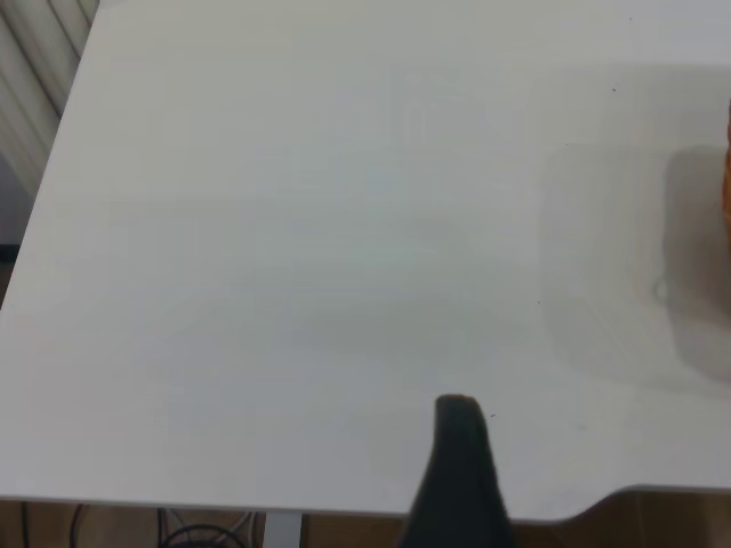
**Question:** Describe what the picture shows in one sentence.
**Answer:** A mostly bare white tabletop is seen from above, with a blurry dark gripper part at the bottom, the edge of an orange-brown object at the right, and cables on the floor below.

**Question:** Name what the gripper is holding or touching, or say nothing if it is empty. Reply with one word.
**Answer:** Nothing

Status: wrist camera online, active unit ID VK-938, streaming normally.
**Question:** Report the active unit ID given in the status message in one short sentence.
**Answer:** The active unit ID is VK-938.

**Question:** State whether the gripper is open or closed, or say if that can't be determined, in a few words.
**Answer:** Can't tell from this view

**Question:** For my depth test, please say which of the point at <251, 203> and the point at <583, 425> is the farther object.
**Answer:** The point at <251, 203>

